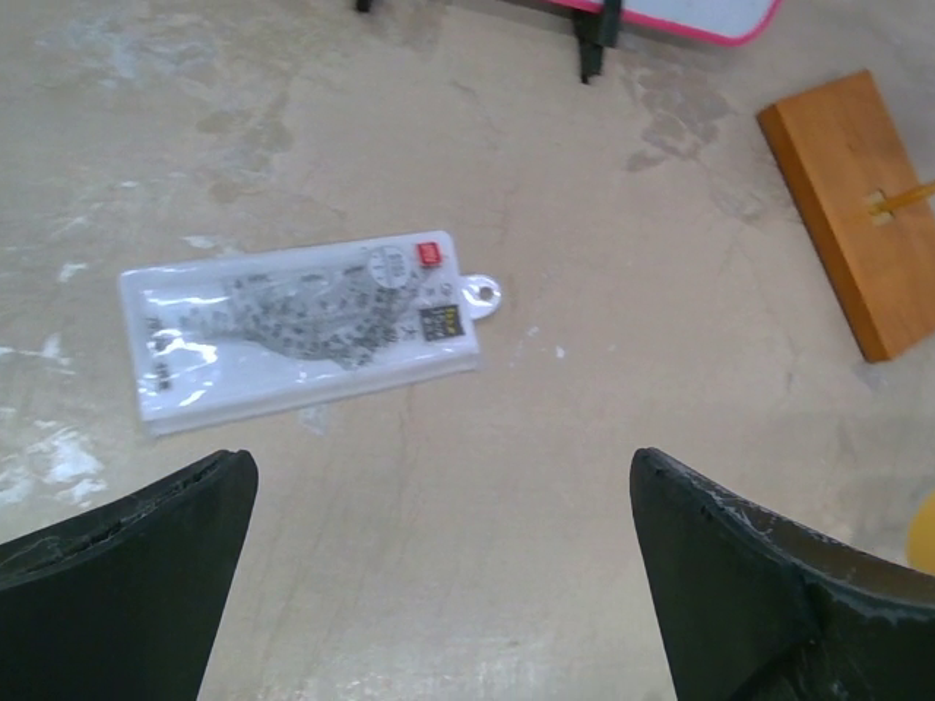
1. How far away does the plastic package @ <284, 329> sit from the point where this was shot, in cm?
The depth is 32.5 centimetres.
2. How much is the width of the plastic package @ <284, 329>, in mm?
I'd say 82 millimetres.
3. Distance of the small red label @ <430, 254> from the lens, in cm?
The small red label @ <430, 254> sits about 35.6 centimetres away.
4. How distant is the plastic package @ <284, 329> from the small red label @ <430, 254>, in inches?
approx 3.6 inches
